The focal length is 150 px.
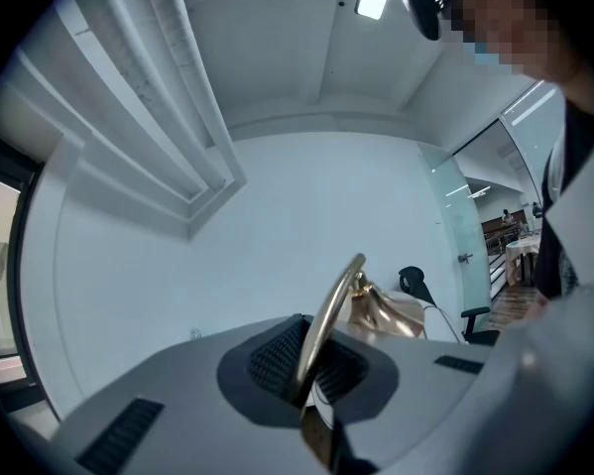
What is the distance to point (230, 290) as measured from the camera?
990 mm

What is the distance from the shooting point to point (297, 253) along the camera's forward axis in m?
1.066

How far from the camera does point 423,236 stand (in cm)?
115.2

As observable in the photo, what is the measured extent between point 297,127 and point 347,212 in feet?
3.828

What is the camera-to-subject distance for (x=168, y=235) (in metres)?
0.820

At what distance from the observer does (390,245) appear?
3.657 ft

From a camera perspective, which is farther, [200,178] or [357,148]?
[357,148]

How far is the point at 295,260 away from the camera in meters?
1.055

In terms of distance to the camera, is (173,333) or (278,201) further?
(278,201)

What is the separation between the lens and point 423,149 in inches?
55.60

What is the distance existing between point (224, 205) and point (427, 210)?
189.9 centimetres

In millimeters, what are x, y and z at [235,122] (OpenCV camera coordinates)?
(-746, -1399, 1490)

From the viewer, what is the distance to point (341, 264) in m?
1.065

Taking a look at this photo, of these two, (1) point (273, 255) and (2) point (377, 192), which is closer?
(1) point (273, 255)

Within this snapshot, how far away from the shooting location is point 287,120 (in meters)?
1.521

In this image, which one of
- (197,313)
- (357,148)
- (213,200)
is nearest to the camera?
(197,313)

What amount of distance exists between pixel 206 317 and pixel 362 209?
4.862 feet

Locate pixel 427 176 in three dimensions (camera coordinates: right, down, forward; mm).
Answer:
(1489, -713, 1315)

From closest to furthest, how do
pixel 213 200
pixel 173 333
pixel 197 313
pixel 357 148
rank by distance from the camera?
pixel 173 333, pixel 197 313, pixel 213 200, pixel 357 148

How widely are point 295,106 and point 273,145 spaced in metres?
0.899

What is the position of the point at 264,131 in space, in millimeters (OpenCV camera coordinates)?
(-358, -1159, 1422)

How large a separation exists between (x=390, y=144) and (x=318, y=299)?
1.780 m

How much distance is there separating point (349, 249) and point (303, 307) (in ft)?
1.787
